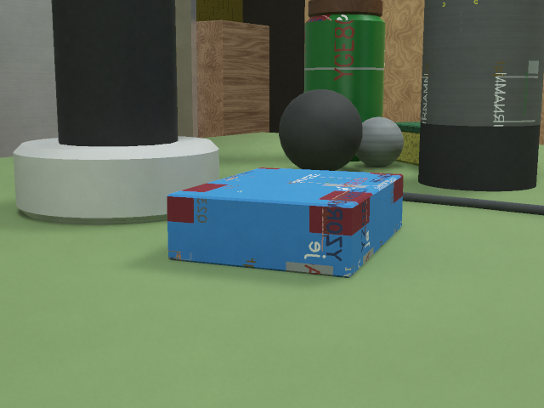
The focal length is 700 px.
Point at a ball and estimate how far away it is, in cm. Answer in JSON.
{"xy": [380, 142], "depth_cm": 53.5}
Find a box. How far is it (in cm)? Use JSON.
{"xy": [286, 220], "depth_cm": 24.1}
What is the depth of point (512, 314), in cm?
20.0
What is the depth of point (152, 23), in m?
0.339
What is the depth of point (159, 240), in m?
0.293
